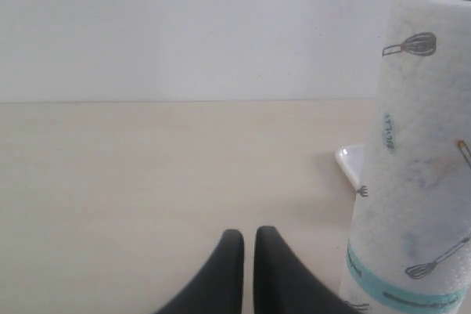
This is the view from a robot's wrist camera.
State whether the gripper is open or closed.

The gripper looks nearly closed, with only a narrow gap between its fingers.

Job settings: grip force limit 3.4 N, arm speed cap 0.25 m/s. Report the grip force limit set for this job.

3.4 N

closest to fingertips? the roll at (426,180) / the spot at (348,159)

The roll.

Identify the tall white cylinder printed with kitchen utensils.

It looks like a roll of paper towels.

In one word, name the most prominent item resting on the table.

Roll

